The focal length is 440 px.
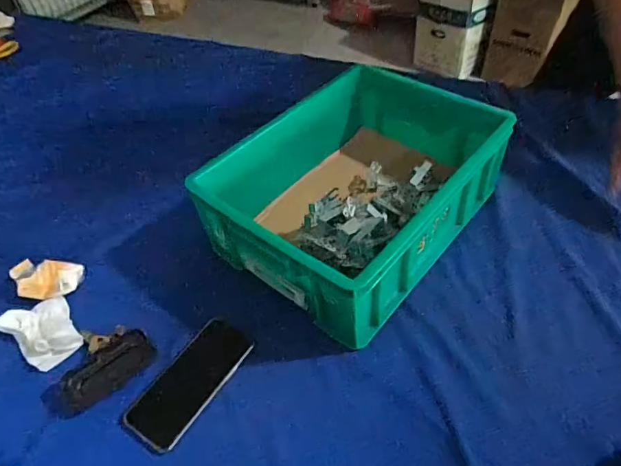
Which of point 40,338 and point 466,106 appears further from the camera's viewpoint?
point 466,106

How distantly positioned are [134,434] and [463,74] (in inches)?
94.14

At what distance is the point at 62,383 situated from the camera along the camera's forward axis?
22.40 inches

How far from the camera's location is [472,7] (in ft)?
6.88

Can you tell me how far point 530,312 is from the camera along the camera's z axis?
57.9 centimetres

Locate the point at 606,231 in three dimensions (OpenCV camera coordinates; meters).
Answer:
(0.469, -0.003, 0.676)

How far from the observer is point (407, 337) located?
58.0 cm

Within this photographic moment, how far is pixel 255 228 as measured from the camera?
54.1 cm

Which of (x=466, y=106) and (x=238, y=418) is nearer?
(x=238, y=418)

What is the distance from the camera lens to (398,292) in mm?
608

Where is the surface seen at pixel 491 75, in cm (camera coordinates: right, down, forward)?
(97.7, -84.8, 233.2)

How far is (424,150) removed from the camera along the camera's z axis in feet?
2.61

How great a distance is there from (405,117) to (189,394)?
1.871 feet

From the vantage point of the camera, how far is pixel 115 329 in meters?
0.61

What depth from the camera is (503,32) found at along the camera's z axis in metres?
2.11

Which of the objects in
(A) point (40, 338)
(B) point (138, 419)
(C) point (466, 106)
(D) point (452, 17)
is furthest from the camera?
(D) point (452, 17)

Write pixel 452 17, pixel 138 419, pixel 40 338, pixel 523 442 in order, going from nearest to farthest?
pixel 523 442 < pixel 138 419 < pixel 40 338 < pixel 452 17

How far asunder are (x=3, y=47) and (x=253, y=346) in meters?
1.20

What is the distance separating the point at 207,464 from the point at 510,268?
480mm

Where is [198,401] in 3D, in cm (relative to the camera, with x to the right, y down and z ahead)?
(-13.5, 20.5, 54.5)

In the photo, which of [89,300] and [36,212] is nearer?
[89,300]

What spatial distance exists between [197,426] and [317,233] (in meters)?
0.28

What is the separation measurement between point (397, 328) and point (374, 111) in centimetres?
42.3
